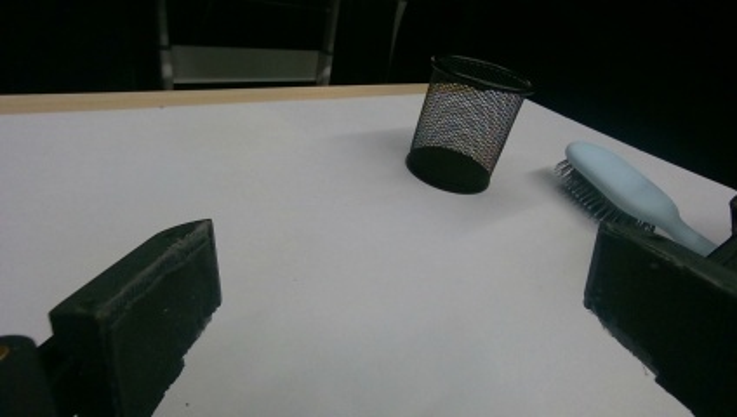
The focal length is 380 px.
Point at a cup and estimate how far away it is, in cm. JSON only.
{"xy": [477, 91], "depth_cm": 28.9}
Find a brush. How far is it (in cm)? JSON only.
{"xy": [621, 197], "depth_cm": 32.9}
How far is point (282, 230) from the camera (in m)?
0.250
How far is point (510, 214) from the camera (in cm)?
33.1
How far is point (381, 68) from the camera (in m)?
2.099
